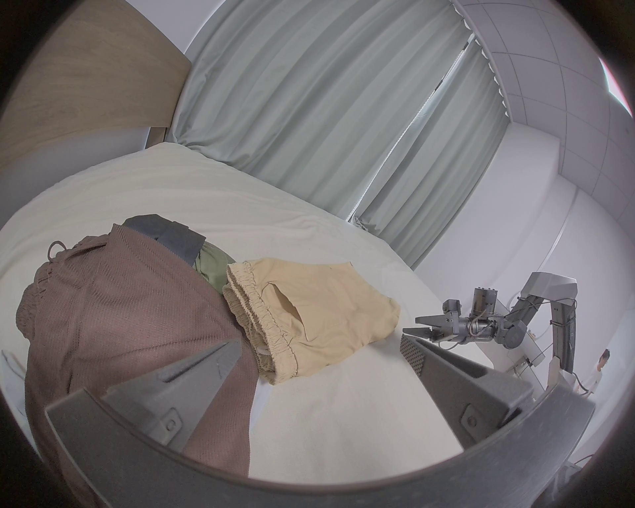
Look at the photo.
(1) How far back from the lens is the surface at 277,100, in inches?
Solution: Approx. 30.1 in.
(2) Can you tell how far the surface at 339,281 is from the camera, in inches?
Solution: Approx. 19.4 in.
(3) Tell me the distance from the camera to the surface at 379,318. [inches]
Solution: Approx. 15.7 in.
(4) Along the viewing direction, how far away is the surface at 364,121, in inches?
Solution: Approx. 38.4 in.
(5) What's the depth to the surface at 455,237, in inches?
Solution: Approx. 70.6 in.
